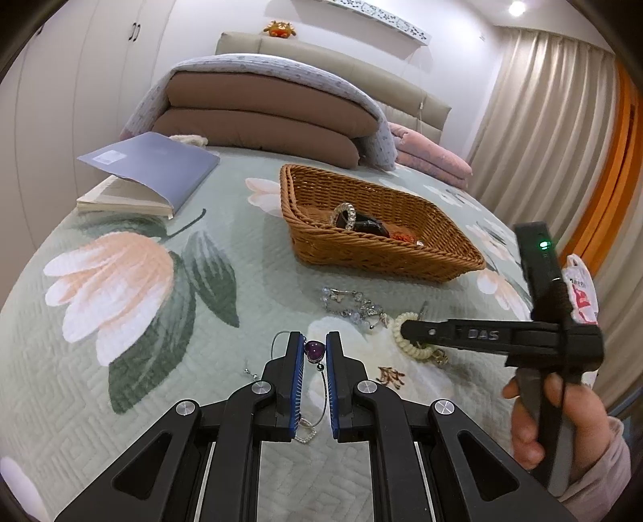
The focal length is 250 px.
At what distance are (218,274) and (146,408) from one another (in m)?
0.14

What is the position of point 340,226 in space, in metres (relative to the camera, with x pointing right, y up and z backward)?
(0.029, 0.057, -0.289)

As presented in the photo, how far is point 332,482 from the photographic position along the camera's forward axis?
0.379ft

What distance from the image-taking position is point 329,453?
131mm

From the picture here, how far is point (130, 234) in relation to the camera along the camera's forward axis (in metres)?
0.23

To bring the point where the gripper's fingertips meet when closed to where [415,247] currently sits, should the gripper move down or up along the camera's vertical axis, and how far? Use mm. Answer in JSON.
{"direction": "up", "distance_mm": 64}

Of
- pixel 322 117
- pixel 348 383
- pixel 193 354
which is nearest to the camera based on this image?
pixel 348 383

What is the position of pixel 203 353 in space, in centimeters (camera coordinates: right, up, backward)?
(-8.3, -5.7, -16.3)

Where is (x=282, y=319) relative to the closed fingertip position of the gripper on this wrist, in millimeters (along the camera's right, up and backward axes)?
(-29, -3, -79)

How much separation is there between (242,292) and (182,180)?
225 mm

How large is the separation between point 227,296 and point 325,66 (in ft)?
5.89

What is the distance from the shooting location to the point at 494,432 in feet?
0.52

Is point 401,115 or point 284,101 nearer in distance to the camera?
point 284,101

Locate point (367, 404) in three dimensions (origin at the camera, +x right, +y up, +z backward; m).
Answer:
(0.016, -0.040, -0.069)

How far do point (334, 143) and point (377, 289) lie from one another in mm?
555

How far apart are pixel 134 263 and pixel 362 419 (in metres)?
0.24

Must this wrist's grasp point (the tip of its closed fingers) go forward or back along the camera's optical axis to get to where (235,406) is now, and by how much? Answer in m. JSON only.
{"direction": "back", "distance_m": 0.067}

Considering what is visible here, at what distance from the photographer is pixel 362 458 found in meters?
0.13

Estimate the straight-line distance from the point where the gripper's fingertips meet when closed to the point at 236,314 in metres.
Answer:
0.10

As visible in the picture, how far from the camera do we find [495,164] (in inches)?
63.15

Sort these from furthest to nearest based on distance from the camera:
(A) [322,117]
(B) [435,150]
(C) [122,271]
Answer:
(B) [435,150], (A) [322,117], (C) [122,271]

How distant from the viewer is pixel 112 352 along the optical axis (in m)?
0.13

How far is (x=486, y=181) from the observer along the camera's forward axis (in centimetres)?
173.0

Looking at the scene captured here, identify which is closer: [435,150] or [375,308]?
[375,308]

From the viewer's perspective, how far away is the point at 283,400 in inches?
2.72

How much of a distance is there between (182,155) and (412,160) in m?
1.29
